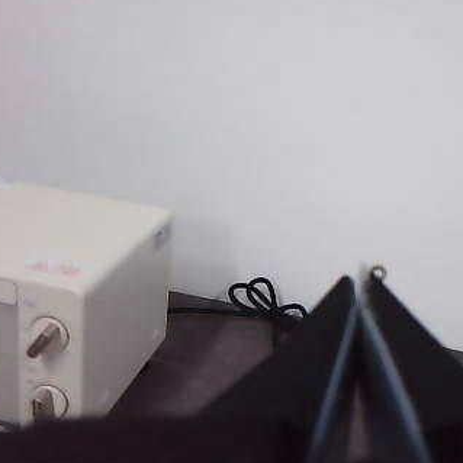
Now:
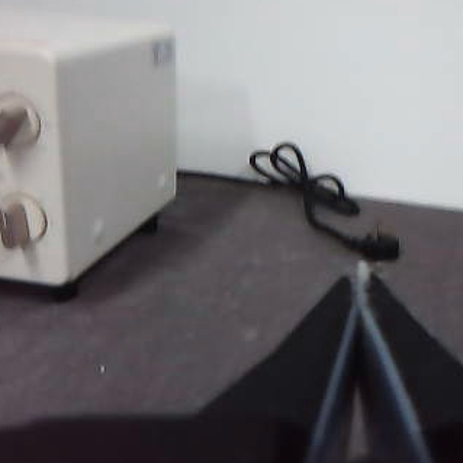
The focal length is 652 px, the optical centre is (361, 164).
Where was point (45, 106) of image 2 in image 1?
[74, 327]
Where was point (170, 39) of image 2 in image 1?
[168, 224]
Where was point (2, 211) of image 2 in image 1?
[35, 401]
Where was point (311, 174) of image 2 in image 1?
[280, 304]
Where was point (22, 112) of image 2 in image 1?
[56, 331]
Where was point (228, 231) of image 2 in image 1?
[207, 368]
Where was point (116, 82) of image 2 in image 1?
[126, 280]
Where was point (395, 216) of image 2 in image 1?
hidden
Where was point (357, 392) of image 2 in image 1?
on the gripper
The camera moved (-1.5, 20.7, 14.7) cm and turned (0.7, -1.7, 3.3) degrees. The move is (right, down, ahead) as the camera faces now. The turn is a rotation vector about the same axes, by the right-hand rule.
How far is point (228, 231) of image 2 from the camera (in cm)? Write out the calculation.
In image 1: (207, 368)
Lens distortion: small
With the camera's turn undone = (207, 368) rotated by (-0.7, 1.7, -3.3) degrees = (239, 383)
Parallax in y = 383 - 231 = 152 px
Pixels from centre = 383 - 164 = 219 px
Depth = (focal length * move down - pixels from centre * move ahead) / parallax = (652 * 20.7 - 219 * 14.7) / 152 = (13496.4 - 3219.3) / 152 = 10277.1 / 152 = 67.6 cm
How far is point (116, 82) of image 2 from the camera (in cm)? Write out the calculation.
In image 1: (126, 280)
Lens distortion: small
With the camera's turn undone = (126, 280) rotated by (-0.7, 1.7, -3.3) degrees = (154, 300)
Parallax in y = 300 - 82 = 218 px
Pixels from centre = 300 - 164 = 136 px
Depth = (focal length * move down - pixels from centre * move ahead) / parallax = (652 * 20.7 - 136 * 14.7) / 218 = (13496.4 - 1999.2) / 218 = 11497.2 / 218 = 52.7 cm
